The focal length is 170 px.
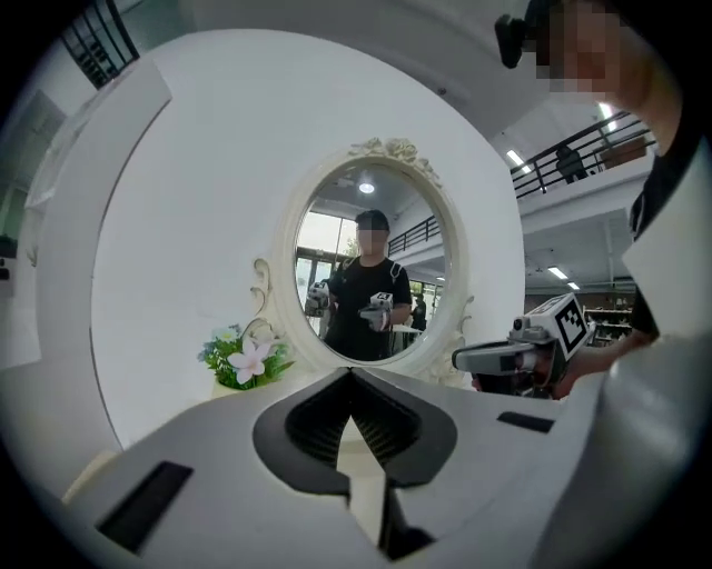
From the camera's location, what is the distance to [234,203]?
0.340m

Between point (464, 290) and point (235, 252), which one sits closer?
point (235, 252)

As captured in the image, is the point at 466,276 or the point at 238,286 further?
the point at 466,276

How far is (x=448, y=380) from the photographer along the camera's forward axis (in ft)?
1.426

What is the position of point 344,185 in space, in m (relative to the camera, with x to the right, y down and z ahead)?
(-0.029, -0.276, 0.424)

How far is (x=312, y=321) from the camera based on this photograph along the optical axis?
1.290ft

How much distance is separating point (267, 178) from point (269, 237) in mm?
167

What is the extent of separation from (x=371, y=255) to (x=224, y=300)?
1.252 feet

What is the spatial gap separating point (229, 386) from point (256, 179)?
46.8 cm

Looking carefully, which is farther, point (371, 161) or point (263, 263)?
point (371, 161)

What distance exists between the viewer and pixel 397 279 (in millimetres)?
458

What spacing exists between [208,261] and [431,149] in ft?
2.523

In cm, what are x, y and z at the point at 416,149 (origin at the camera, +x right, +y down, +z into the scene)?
(18.9, -41.4, 41.4)

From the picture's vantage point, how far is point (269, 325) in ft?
1.109

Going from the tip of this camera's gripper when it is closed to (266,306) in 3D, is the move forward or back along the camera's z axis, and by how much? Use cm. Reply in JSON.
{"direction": "forward", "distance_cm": 23.3}

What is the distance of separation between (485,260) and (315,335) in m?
0.621

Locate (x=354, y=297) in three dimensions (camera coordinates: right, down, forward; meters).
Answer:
(-0.001, 0.033, 0.428)

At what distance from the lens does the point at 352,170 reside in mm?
417

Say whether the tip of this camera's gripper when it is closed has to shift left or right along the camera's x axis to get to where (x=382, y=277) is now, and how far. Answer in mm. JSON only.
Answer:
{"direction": "right", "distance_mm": 66}

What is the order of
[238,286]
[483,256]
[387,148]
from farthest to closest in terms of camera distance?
[483,256] > [387,148] > [238,286]

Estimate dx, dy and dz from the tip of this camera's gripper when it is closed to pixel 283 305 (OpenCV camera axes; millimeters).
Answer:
(-164, -8, 237)

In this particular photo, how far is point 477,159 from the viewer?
57.3 centimetres

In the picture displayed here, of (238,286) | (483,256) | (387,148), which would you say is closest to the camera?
(238,286)

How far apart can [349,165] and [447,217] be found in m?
0.332

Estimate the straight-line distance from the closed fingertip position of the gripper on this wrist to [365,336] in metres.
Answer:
0.326

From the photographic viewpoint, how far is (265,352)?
0.843 ft

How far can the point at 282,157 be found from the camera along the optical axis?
36.6 cm
